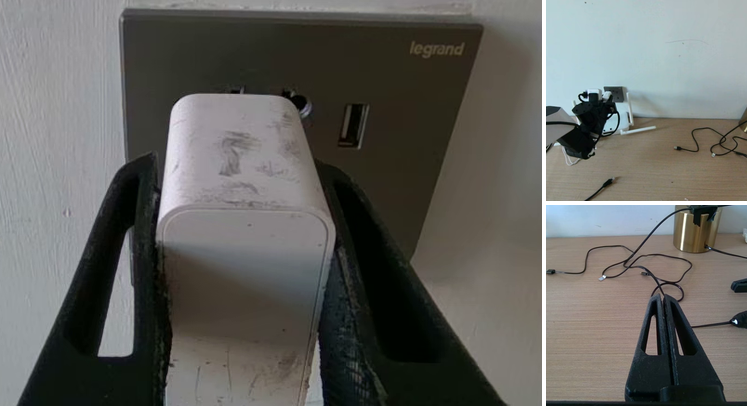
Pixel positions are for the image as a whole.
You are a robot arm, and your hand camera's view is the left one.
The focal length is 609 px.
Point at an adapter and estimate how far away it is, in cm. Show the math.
Location: (245, 252)
Endpoints: (162, 265), (329, 265)
Span in pixels = 329 - 162 = 167 px
Real span ≈ 2.7 cm
Distance = focal length * real span / span in pixels = 609 * 2.7 / 167 = 9.8 cm
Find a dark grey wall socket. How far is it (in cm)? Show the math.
Location: (403, 101)
Endpoints: (120, 38), (450, 141)
Span in pixels = sqrt((450 - 120)^2 + (141 - 38)^2) = 346 px
Real span ≈ 9.1 cm
Distance = focal length * real span / span in pixels = 609 * 9.1 / 346 = 16.0 cm
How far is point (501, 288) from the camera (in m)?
0.199
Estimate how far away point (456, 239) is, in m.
0.189
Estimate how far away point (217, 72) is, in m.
0.154
